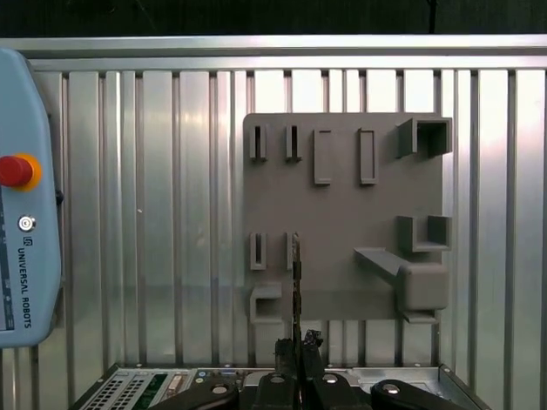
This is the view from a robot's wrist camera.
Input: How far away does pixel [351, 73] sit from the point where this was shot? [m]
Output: About 0.366 meters
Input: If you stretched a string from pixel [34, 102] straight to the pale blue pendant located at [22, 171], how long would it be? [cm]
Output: About 7.0 centimeters
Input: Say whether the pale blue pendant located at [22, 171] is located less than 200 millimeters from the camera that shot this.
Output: No
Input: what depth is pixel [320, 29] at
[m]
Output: About 1.154 meters
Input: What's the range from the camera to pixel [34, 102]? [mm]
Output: About 330 millimeters
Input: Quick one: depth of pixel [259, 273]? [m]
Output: About 0.361 meters
